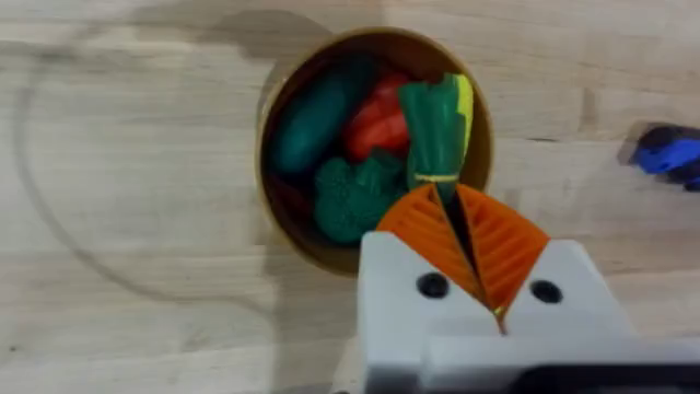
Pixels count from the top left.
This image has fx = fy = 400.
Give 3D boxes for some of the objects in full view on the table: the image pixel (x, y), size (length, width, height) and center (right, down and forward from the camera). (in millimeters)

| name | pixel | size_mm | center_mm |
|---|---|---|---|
| brown bowl | [417, 55] | [138, 116, 96] | [2, -39, 261] |

